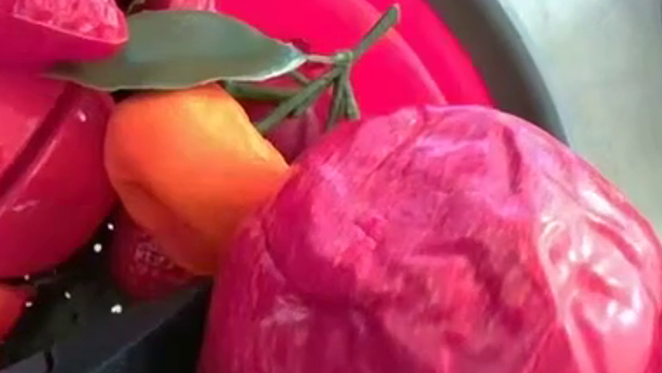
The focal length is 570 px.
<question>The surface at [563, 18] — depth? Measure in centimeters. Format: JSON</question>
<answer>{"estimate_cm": 189.0}</answer>
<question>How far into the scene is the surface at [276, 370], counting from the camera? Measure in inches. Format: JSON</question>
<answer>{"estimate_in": 2.9}</answer>
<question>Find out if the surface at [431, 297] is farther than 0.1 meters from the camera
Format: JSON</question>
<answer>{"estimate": false}</answer>
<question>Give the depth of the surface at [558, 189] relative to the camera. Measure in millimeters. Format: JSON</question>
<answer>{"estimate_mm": 79}</answer>
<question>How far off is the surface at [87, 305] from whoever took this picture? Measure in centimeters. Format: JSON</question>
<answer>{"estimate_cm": 14.7}</answer>
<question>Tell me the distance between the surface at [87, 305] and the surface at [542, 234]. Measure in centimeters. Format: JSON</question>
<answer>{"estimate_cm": 11.8}</answer>
